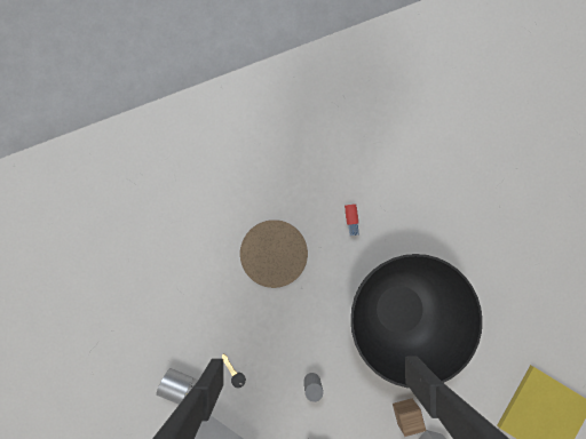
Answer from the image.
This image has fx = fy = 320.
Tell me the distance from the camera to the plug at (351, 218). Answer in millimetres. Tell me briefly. Looks like 424mm.
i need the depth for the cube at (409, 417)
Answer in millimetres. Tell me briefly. Roughly 398mm from the viewpoint.
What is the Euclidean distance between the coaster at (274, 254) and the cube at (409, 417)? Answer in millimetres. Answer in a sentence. My estimate is 265mm.
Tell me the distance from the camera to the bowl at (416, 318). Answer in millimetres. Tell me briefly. 428mm, roughly.
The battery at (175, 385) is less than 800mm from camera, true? Yep.
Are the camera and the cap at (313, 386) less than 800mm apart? Yep.
